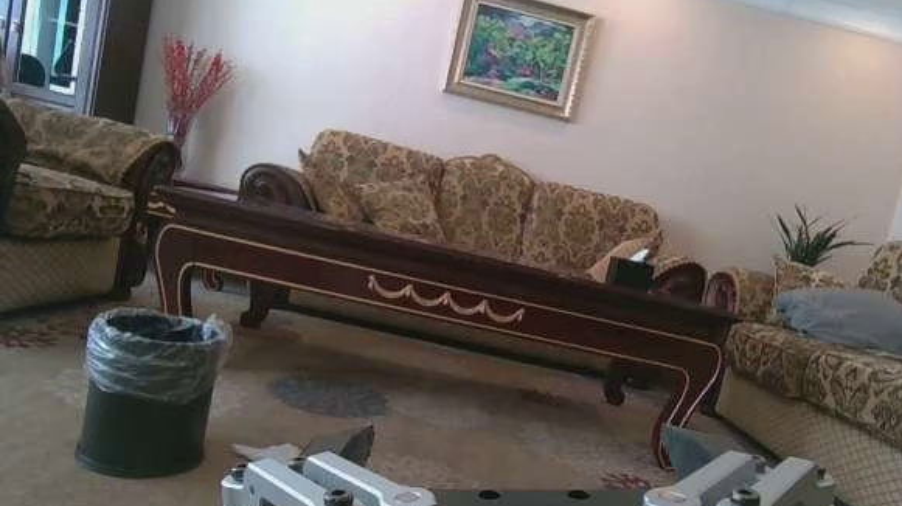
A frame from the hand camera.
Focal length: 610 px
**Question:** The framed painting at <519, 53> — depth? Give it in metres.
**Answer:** 3.669 m.

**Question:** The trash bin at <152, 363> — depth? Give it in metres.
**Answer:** 1.077 m.

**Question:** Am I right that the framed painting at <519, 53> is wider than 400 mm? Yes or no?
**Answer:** Yes.

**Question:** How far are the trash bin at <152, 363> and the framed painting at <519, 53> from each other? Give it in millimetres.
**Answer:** 3141 mm.

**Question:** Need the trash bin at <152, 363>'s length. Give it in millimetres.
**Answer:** 338 mm.

